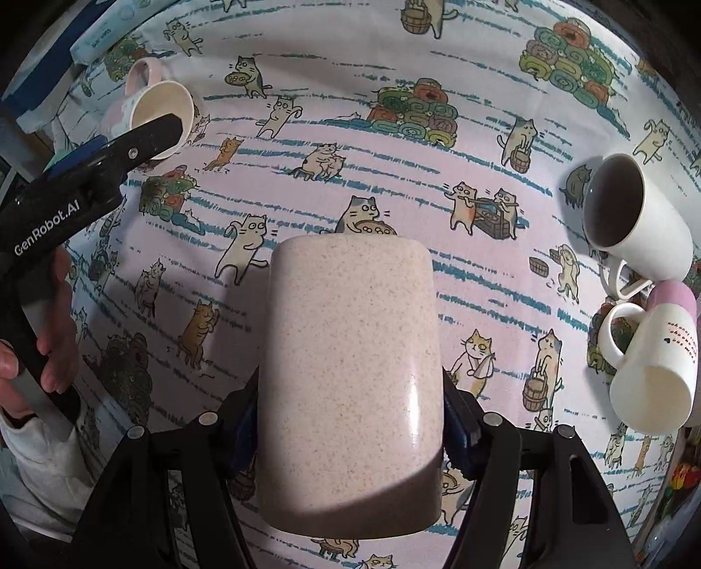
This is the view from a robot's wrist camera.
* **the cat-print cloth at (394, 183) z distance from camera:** 17.1 cm
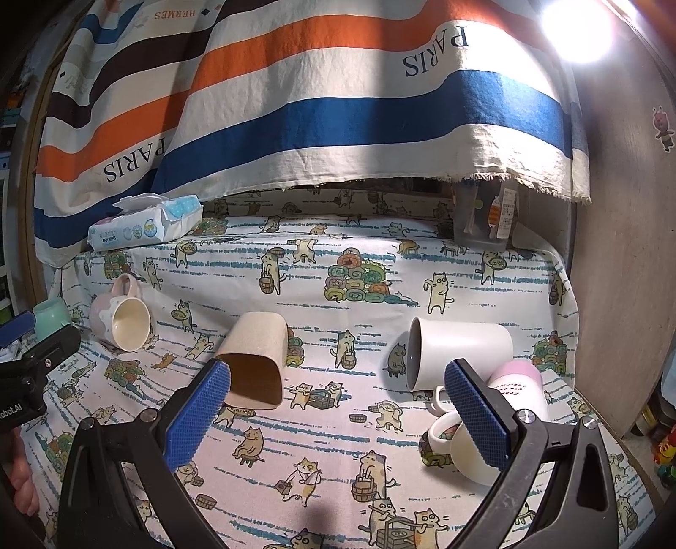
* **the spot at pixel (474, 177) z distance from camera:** 19.9 cm
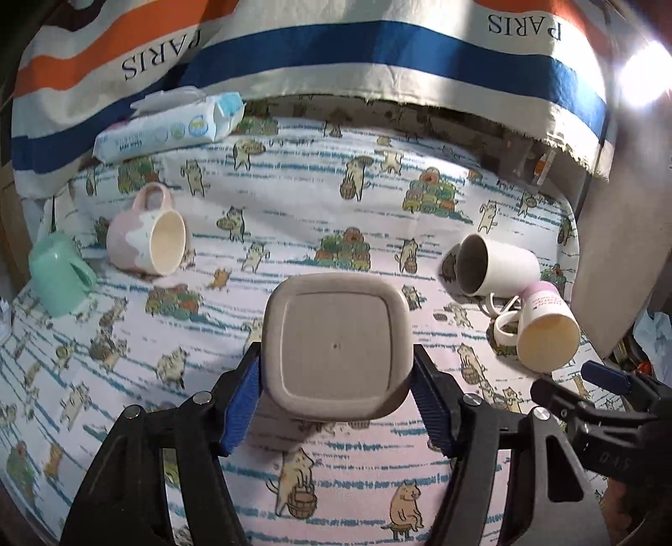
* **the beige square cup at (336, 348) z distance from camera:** 10.0 cm
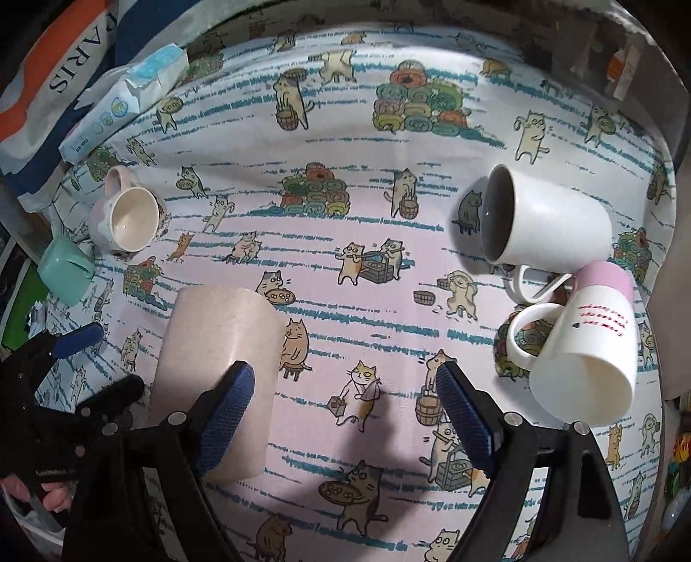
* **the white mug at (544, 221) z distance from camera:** 14.3 cm
